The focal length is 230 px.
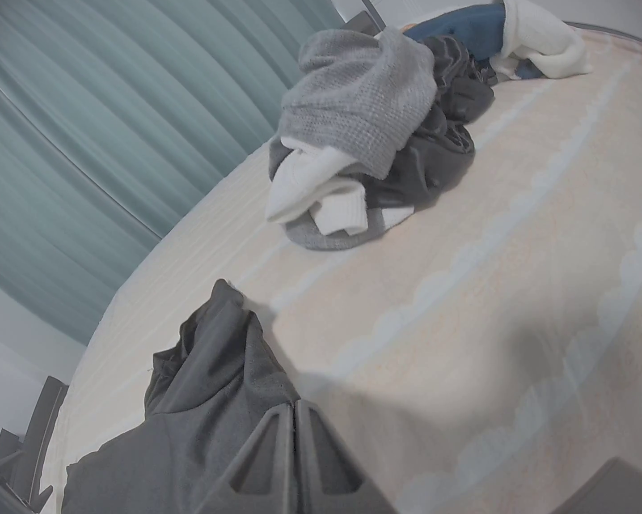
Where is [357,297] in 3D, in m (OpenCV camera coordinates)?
(0.023, 0.025, 0.146)

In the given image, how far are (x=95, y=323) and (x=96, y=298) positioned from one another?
345 millimetres

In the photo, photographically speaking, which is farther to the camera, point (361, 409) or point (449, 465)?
point (361, 409)

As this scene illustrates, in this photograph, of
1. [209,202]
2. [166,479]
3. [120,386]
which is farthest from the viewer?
[209,202]

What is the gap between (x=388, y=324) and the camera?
0.402 feet

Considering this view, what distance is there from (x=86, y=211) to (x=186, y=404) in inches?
68.12

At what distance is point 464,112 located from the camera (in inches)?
8.07

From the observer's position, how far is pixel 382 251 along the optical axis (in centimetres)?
16.2

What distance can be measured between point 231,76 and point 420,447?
148.7 cm

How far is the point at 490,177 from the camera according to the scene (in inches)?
5.93

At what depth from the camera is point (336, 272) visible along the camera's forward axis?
17.2 centimetres

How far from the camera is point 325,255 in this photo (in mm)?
191

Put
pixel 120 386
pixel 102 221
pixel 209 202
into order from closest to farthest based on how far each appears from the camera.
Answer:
pixel 120 386 < pixel 209 202 < pixel 102 221

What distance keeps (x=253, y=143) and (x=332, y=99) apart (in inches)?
51.08

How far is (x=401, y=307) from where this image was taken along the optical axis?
0.125 metres

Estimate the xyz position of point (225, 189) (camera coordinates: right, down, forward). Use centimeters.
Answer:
(-31.3, -23.2, 72.8)

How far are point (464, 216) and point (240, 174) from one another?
74.5 cm

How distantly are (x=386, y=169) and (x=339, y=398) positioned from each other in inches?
5.17

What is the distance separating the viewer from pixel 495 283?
105 millimetres

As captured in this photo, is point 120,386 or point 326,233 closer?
point 326,233

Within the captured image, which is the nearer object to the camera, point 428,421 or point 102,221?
point 428,421

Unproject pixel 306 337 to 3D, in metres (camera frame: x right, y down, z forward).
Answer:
(-0.009, 0.052, 0.145)

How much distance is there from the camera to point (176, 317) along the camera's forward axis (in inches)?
11.04
